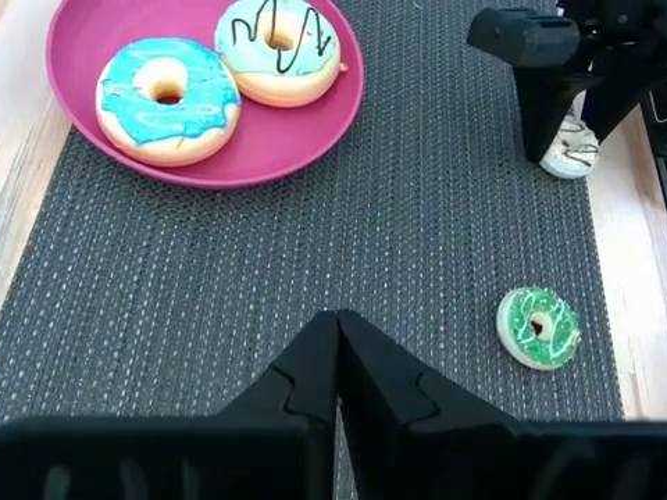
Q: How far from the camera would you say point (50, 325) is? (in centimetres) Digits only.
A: 22.1
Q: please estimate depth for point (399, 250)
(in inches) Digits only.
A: 11.4
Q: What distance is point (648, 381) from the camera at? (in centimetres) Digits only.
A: 30.1
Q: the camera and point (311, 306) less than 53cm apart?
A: yes
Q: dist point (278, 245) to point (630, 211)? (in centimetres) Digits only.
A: 26.9
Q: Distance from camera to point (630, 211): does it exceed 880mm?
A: no
